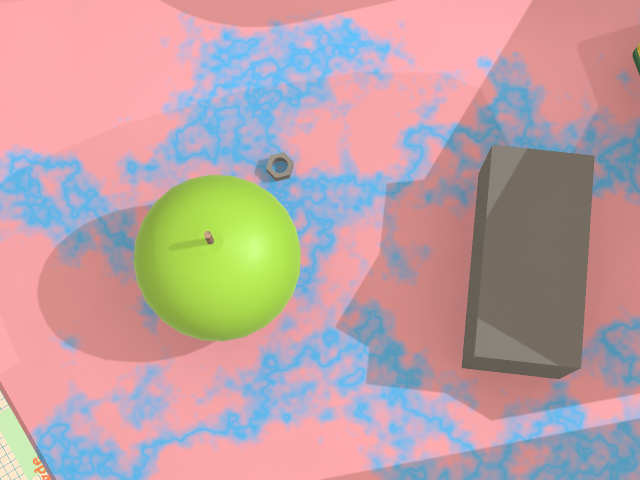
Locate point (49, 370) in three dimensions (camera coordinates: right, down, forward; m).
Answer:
(-0.104, 0.050, 0.438)

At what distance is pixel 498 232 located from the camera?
41.0 centimetres

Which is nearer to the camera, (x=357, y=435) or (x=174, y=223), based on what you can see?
(x=174, y=223)

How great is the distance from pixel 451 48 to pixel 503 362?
0.447ft

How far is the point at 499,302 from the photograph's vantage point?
1.328ft

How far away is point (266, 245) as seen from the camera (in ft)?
1.300

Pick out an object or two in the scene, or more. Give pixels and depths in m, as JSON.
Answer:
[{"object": "block", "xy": [529, 263], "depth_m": 0.408}]

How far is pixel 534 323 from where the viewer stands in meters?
0.403

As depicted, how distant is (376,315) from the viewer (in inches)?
17.42

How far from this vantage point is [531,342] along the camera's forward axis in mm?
402

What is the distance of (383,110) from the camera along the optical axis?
461 mm

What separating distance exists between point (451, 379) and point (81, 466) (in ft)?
0.473

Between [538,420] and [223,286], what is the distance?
0.441ft

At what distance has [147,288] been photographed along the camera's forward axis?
403 millimetres

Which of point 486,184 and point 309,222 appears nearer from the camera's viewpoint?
point 486,184

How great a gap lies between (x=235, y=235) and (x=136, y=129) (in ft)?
0.299

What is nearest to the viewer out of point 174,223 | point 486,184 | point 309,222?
point 174,223

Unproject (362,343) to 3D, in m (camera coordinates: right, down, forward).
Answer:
(0.016, 0.040, 0.440)
